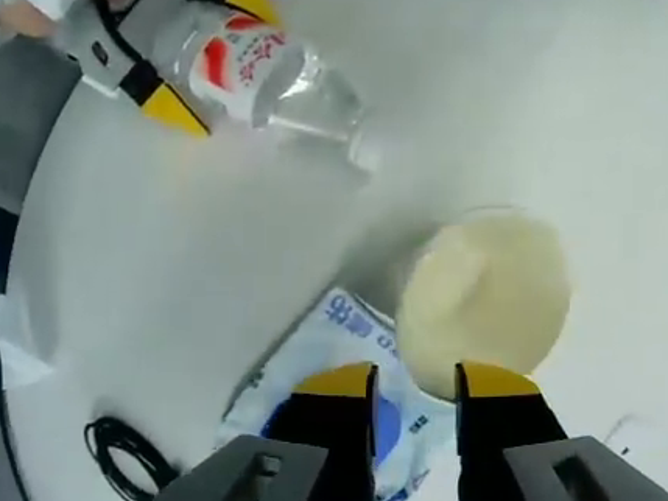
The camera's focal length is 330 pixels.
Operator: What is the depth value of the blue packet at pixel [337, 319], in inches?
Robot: 7.1 inches.
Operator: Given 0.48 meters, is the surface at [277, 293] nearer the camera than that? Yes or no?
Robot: Yes.
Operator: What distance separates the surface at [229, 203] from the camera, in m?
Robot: 0.196 meters.
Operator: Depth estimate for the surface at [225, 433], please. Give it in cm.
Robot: 19.1 centimeters.
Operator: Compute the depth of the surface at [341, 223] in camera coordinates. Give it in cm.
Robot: 18.9 centimeters.
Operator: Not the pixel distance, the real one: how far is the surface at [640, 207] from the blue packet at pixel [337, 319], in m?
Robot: 0.232 meters.
